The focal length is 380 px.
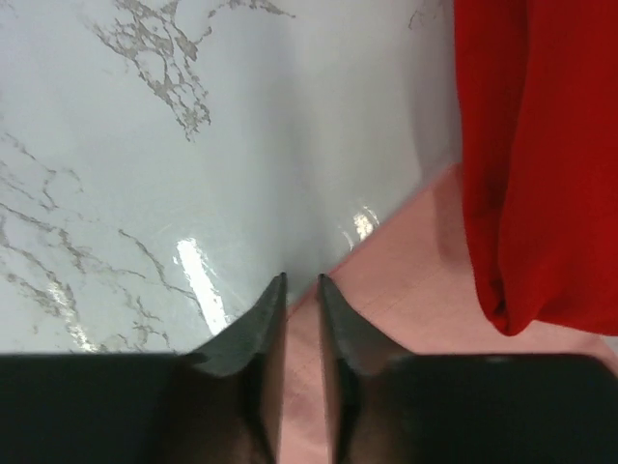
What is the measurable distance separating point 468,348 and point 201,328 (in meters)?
0.12

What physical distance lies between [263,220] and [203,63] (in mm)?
60

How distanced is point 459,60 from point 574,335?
0.13 m

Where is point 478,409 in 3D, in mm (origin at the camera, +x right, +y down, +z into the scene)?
(14, 14, 31)

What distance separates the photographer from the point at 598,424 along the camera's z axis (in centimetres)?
3.0

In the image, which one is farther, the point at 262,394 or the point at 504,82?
the point at 504,82

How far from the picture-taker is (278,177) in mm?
143

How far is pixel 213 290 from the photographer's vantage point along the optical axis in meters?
0.15

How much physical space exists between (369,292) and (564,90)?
0.313ft

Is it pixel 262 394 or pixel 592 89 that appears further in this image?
pixel 592 89

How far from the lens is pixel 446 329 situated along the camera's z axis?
16.0 centimetres

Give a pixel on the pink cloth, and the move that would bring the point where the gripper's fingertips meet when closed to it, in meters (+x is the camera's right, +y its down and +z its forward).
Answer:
(415, 290), offset (0.047, 0.003, 0.007)

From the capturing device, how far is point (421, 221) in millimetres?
148

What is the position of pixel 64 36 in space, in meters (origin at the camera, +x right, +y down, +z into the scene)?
(-0.084, -0.068, 0.129)

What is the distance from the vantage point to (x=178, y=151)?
0.14m

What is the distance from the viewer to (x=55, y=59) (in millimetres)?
131

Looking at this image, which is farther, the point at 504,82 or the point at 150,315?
the point at 150,315

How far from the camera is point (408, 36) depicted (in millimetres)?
132
